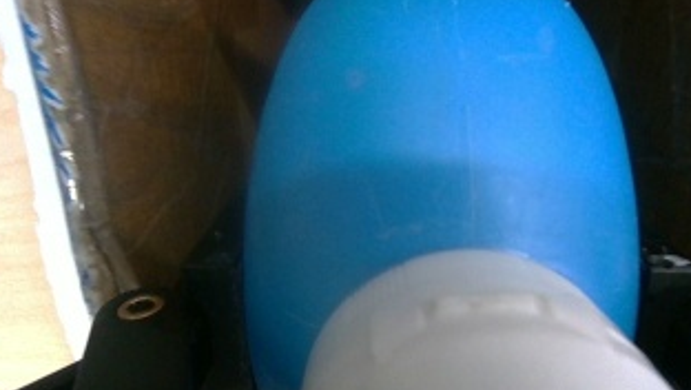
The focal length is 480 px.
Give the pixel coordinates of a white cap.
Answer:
(494, 360)

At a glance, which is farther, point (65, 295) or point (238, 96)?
point (65, 295)

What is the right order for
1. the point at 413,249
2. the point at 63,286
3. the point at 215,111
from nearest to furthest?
the point at 413,249 < the point at 215,111 < the point at 63,286

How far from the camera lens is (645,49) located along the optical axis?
96mm

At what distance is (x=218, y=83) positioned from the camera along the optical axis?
0.111m

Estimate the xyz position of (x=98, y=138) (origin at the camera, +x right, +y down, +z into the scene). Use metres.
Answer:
(-0.033, -0.008, 0.066)

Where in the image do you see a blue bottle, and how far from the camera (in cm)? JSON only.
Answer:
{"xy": [439, 127], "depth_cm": 7.0}

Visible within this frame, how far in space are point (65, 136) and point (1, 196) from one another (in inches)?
9.68

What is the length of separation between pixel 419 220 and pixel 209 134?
56 mm

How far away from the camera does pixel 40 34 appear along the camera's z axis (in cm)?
5.8

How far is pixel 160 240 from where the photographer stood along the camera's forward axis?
0.072m

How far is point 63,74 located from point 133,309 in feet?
0.110

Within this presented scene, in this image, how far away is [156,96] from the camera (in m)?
0.082

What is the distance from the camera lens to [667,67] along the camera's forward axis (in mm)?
89

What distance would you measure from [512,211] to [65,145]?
2.41 inches

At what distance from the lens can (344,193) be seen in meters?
0.073

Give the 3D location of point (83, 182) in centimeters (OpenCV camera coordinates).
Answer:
(-3.5, -0.2, 6.5)

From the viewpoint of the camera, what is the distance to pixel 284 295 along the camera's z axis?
0.077 meters

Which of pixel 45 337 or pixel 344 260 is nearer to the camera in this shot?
pixel 344 260
